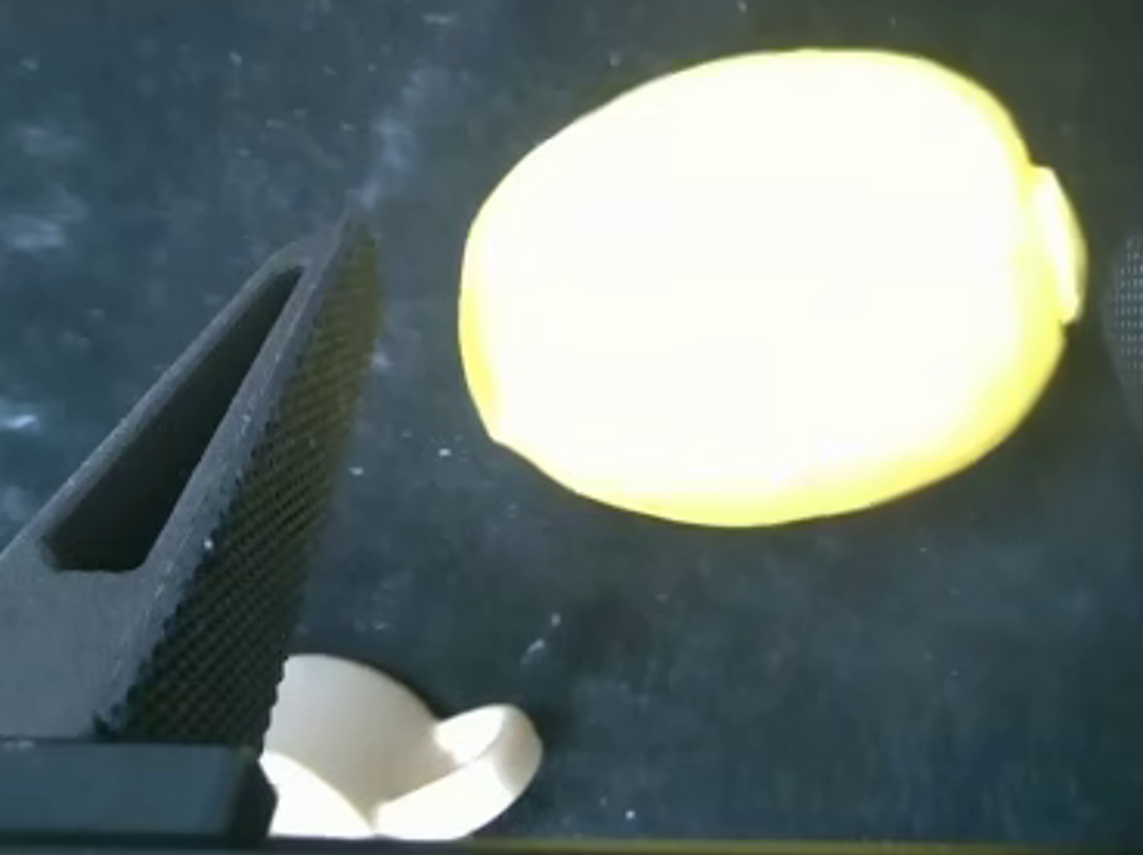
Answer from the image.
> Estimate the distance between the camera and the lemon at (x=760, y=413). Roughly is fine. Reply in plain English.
From the viewpoint of this photo, the lemon at (x=760, y=413) is 5 inches away.
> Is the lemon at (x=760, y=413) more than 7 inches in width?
No.
